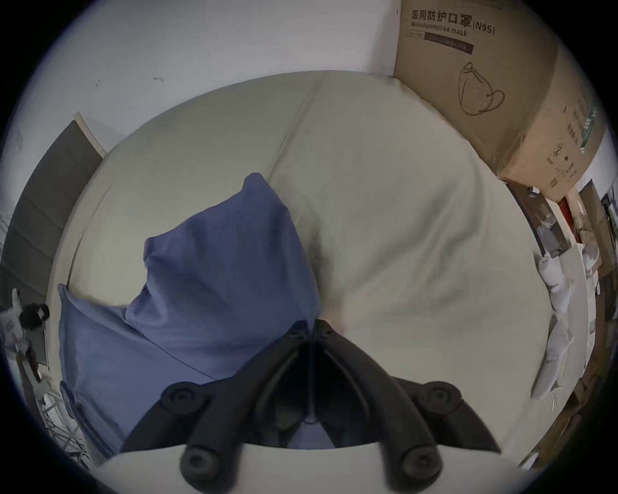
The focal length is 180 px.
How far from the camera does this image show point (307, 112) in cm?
26.5

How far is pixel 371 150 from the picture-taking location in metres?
0.21

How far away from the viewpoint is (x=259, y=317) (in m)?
0.14

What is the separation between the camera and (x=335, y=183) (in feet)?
0.60

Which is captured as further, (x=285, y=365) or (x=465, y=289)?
(x=465, y=289)

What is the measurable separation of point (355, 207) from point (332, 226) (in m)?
0.03

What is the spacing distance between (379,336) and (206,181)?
0.25 meters

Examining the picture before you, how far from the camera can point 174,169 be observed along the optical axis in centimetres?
22.7

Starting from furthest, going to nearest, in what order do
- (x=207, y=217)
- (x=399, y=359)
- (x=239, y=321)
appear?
(x=207, y=217)
(x=239, y=321)
(x=399, y=359)

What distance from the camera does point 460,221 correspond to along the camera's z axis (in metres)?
0.16

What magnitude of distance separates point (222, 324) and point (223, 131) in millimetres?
310

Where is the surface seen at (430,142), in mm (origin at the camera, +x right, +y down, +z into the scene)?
(197, -169, 221)

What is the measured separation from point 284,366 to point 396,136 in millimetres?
304

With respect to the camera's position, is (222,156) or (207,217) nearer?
(207,217)

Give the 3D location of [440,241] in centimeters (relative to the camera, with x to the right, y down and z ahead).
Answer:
(12.8, -0.6, 14.8)

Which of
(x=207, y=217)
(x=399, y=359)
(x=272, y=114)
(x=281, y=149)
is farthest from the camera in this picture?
(x=272, y=114)

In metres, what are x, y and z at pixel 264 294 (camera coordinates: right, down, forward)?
(-0.036, 0.038, 0.141)

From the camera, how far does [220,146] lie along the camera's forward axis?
236 millimetres

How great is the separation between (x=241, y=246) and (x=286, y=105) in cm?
30.5

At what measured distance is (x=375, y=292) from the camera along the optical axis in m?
0.13

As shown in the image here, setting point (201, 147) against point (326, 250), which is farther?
point (201, 147)

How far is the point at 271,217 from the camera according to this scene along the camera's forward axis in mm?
165

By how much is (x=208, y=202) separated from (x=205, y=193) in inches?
0.75
